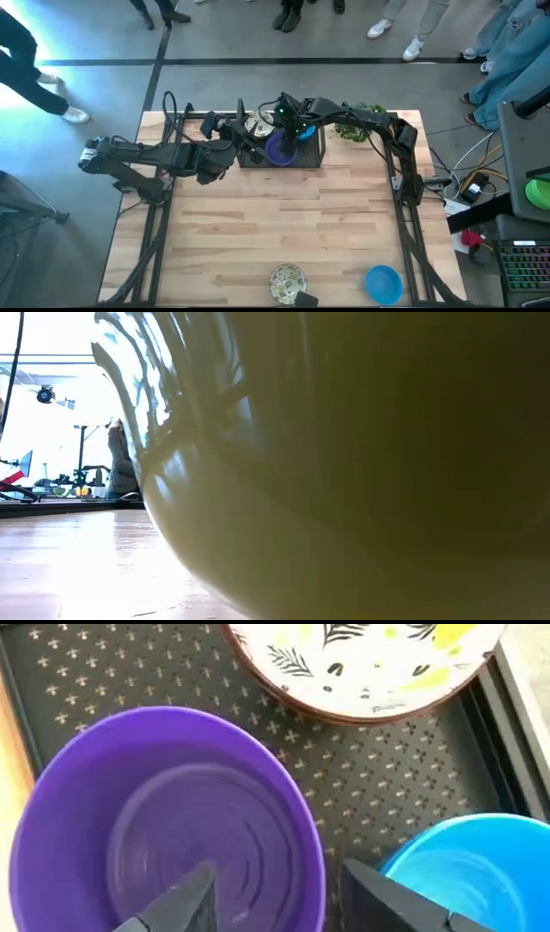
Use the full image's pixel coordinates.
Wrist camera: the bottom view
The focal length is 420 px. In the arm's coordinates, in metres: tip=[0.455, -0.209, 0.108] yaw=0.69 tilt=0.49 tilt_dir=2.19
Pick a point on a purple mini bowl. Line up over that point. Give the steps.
Purple mini bowl: pixel (172, 852)
Going straight down, the gripper lands at: (263, 875)
Gap right in the picture ≈ -0.045 m
Gap up in the picture ≈ 0.011 m
Picture right, in the arm's axes = (cos(yaw), sin(yaw)) = (cos(0.69), sin(0.69)) = (0.771, 0.637)
Picture up, in the arm's axes = (-sin(yaw), cos(yaw)) = (-0.637, 0.771)
Move = gap right × picture right + gap up × picture up = -0.045 × (0.771, 0.637) + 0.011 × (-0.637, 0.771) = (-0.042, -0.020) m
Target = tip + move = (0.455, -0.209) + (-0.042, -0.020) = (0.413, -0.229) m
Length of the move = √((-0.042)² + (-0.020)²) = 0.047 m
Lined up before the move (within 0.02 m)? 0.047 ≥ 0.02, so no
